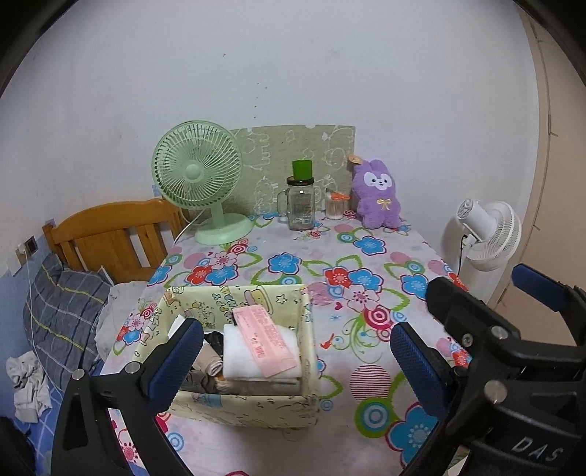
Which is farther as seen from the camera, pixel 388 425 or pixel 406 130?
pixel 406 130

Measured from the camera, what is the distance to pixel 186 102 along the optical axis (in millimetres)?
516

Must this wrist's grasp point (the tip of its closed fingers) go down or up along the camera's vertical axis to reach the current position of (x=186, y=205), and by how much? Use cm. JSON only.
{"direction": "up", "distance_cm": 15.7}

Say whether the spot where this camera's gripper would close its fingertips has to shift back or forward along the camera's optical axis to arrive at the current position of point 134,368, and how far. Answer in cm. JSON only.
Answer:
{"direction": "back", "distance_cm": 6.8}

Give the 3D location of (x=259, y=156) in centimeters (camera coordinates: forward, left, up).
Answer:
(64.3, 10.9, 30.6)

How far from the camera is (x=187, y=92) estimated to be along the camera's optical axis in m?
0.498

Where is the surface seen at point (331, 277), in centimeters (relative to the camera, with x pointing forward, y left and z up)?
(44.8, -7.2, -4.3)

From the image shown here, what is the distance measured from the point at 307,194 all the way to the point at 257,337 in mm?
428

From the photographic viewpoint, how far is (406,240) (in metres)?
0.565

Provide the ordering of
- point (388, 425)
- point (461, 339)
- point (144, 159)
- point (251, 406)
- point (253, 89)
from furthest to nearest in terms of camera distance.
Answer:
point (144, 159), point (253, 89), point (388, 425), point (251, 406), point (461, 339)

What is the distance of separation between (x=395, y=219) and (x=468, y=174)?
48.0 centimetres

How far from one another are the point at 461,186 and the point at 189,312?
3.280ft

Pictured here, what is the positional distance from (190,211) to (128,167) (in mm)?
305

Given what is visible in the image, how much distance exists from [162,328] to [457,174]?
1.014 metres

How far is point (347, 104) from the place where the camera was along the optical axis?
0.559 meters

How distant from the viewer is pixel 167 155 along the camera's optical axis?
404 mm

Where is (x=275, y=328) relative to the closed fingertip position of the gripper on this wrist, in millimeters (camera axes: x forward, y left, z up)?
(122, 22, -50)

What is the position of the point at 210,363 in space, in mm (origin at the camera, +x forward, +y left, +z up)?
(210, 90, -115)

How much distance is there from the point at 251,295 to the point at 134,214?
0.679 metres

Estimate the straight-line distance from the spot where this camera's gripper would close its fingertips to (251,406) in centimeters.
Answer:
10.4

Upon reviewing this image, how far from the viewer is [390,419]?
0.205 m

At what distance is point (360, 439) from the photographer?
0.189 meters

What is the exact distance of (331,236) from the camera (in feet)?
1.935

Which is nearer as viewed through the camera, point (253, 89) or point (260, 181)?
point (253, 89)

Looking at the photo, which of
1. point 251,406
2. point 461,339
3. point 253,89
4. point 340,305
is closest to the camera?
point 461,339

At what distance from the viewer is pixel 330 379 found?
0.266m

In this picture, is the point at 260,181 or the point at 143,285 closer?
the point at 143,285
